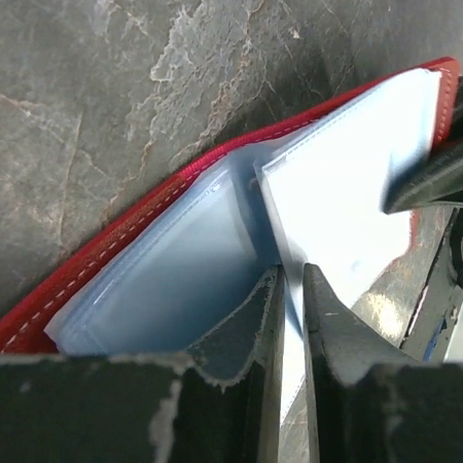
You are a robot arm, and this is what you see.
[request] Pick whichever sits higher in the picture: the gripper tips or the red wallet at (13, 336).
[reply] The gripper tips
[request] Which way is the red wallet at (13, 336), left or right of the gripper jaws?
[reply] Left
